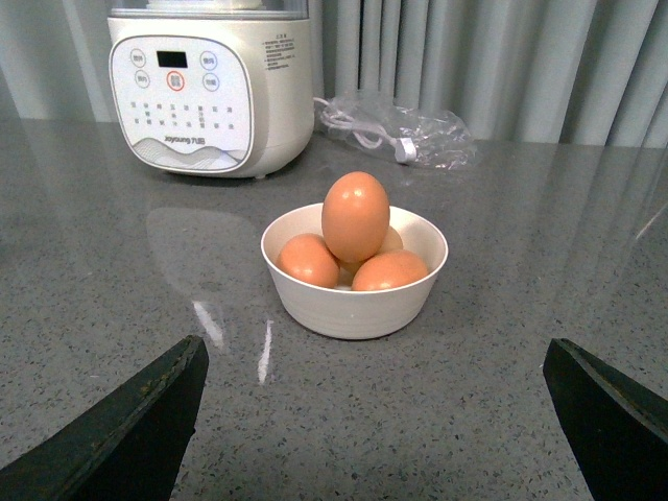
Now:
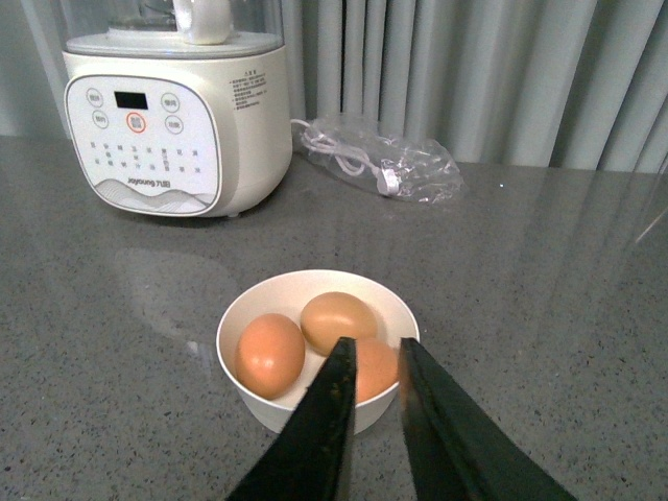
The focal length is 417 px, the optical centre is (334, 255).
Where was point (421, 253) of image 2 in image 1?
[440, 206]
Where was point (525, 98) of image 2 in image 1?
[535, 77]
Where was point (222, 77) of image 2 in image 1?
[256, 38]
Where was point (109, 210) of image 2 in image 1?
[143, 173]
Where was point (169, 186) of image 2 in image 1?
[204, 143]
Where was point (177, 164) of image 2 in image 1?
[213, 121]
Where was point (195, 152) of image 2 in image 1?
[230, 109]
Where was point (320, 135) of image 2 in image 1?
[339, 112]
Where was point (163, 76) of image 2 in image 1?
[203, 35]
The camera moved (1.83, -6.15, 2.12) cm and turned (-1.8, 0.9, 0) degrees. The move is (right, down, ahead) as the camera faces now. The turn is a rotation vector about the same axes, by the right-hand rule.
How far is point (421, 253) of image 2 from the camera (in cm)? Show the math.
Same point in image 1: (440, 206)
Lens distortion: small
Without the rotation = (440, 206) rotated by (1.8, -0.9, 0) degrees = (433, 193)
Disparity in y = 193 - 253 = -60 px
Pixels from centre = 193 - 255 = -62 px
Depth = (focal length × move down - pixels from centre × move ahead) / disparity = (417 × (-6.15) - (-62) × 2.12) / (-60) = (-2564.55 - (-131.44)) / (-60) = -2433.11 / (-60) = 40.6 cm
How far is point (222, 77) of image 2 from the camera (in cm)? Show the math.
Same point in image 1: (256, 38)
Lens distortion: small
Without the rotation = (256, 38) rotated by (1.8, -0.9, 0) degrees = (248, 20)
Disparity in y = 20 - 77 = -57 px
Pixels from centre = 20 - 255 = -235 px
Depth = (focal length × move down - pixels from centre × move ahead) / disparity = (417 × (-6.15) - (-235) × 2.12) / (-57) = (-2564.55 - (-498.2)) / (-57) = -2066.35 / (-57) = 36.3 cm
